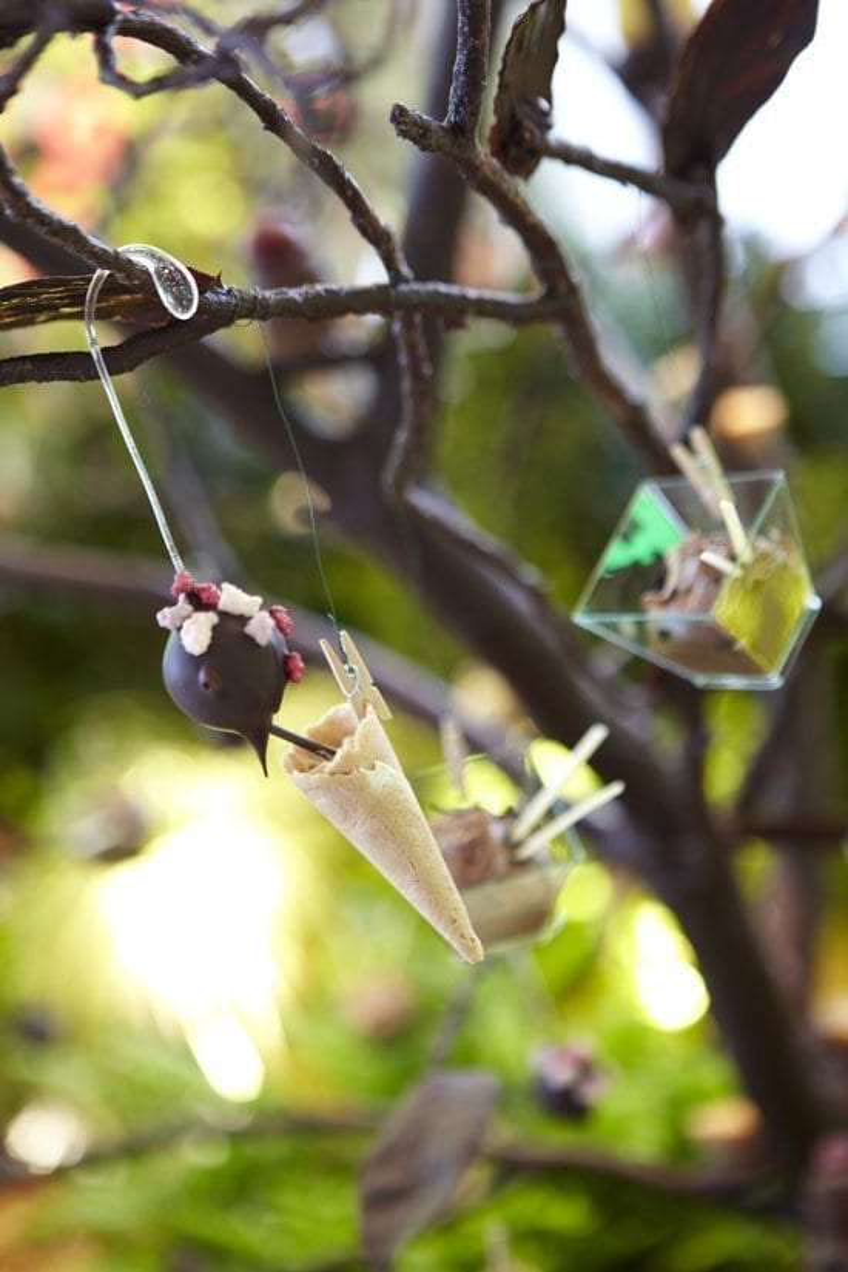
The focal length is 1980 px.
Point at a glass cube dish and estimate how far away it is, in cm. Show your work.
Position in the image: (702, 595)
Endpoints: (594, 571), (819, 602)
Span in the image = √((819 - 594)² + (602 - 571)²) = 227 px
Real span ≈ 7.0 cm
Depth = focal length × real span / span in the image = 1980 × 7.0 / 227 = 61.1 cm
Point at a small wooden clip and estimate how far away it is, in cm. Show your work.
Position in the image: (557, 784)
Endpoints: (511, 841), (605, 725)
Span in the image = √((605 - 511)² + (841 - 725)²) = 149 px
Real span ≈ 4.7 cm
Depth = focal length × real span / span in the image = 1980 × 4.7 / 149 = 62.5 cm
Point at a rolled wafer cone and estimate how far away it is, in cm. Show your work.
Position in the image: (383, 817)
Endpoints: (318, 722), (478, 959)
Span in the image = √((478 - 318)² + (959 - 722)²) = 286 px
Real span ≈ 7.0 cm
Depth = focal length × real span / span in the image = 1980 × 7.0 / 286 = 48.5 cm
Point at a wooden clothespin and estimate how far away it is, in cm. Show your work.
Position in the image: (713, 497)
Endpoints: (691, 432), (737, 568)
Span in the image = √((737 - 691)² + (568 - 432)²) = 144 px
Real span ≈ 4.3 cm
Depth = focal length × real span / span in the image = 1980 × 4.3 / 144 = 59.1 cm
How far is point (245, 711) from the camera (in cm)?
46.8
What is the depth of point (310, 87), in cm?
57.8
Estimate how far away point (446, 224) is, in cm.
79.5
